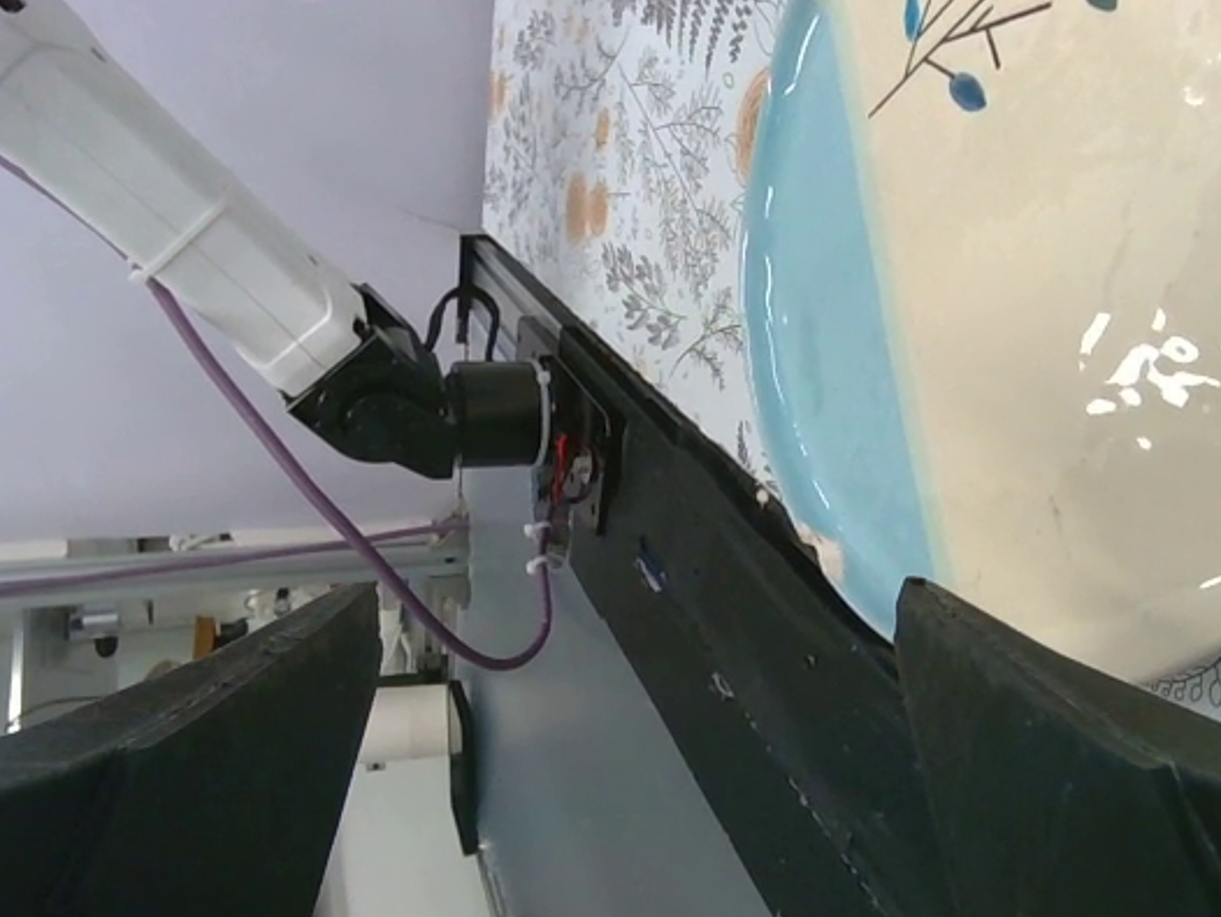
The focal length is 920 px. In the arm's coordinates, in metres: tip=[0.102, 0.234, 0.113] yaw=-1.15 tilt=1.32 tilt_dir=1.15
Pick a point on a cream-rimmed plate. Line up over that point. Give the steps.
Cream-rimmed plate: pixel (1066, 242)
Where the gripper would land: (1088, 568)
Offset right in the picture ≈ -0.004 m
Offset up in the picture ≈ 0.065 m
Picture right, in the arm's axes = (cos(yaw), sin(yaw)) = (cos(-1.15), sin(-1.15)) = (0.408, -0.913)
Picture up, in the arm's axes = (-sin(yaw), cos(yaw)) = (0.913, 0.408)
Move = offset right * picture right + offset up * picture up = -0.004 * (0.408, -0.913) + 0.065 * (0.913, 0.408) = (0.058, 0.030) m
Goal = tip + move = (0.102, 0.234) + (0.058, 0.030) = (0.160, 0.264) m
Distance to move = sqrt(0.058^2 + 0.030^2) = 0.065 m
Lined up before the move (within 0.02 m)? 0.065 >= 0.02, so no
